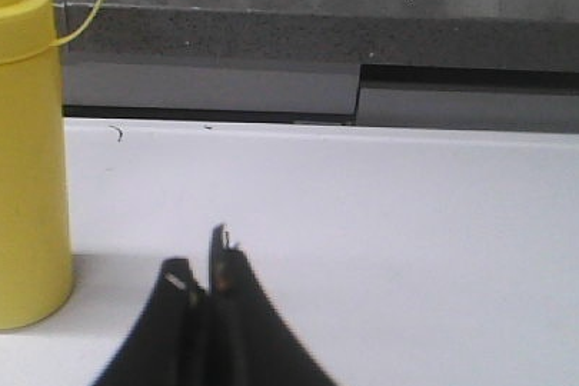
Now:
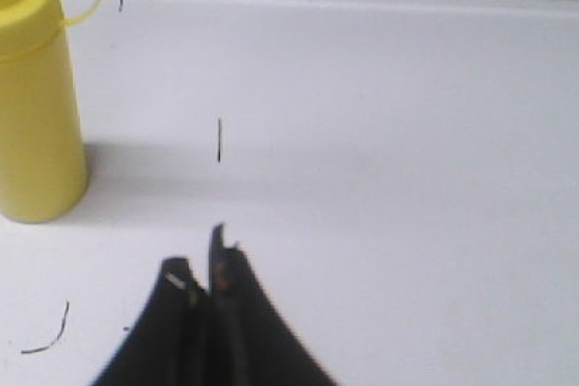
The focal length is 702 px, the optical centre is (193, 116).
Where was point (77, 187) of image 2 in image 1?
[60, 290]
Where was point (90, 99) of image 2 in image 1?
[82, 214]
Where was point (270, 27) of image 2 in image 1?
[279, 154]
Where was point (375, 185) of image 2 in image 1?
[417, 293]
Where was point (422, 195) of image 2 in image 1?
[475, 303]
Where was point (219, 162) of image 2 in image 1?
hidden
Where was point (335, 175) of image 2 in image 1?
[368, 284]
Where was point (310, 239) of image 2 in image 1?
[347, 349]
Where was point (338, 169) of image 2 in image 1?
[370, 278]
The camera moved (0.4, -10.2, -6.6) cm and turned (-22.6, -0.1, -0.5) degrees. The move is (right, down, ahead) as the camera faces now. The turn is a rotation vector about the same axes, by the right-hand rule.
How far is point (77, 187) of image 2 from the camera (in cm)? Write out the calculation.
Match in image 1: (60, 290)
Lens distortion: small
With the camera's turn undone = (60, 290) rotated by (22.6, 0.1, 0.5) degrees = (63, 8)
Parallax in y = 8 - 187 = -179 px
Pixels from centre = 8 - 116 = -108 px
Depth = (focal length × move down - pixels from centre × move ahead) / parallax = (702 × (-10.2) - (-108) × (-6.6)) / (-179) = (-7160.4 - 712.8) / (-179) = -7873.2 / (-179) = 44.0 cm
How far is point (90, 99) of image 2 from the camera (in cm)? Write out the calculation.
Match in image 1: (82, 214)
Lens distortion: small
With the camera's turn undone = (82, 214) rotated by (22.6, 0.1, 0.5) degrees = (81, -69)
Parallax in y = -69 - 99 = -168 px
Pixels from centre = -69 - 116 = -185 px
Depth = (focal length × move down - pixels from centre × move ahead) / parallax = (702 × (-10.2) - (-185) × (-6.6)) / (-168) = (-7160.4 - 1221) / (-168) = -8381.4 / (-168) = 49.9 cm
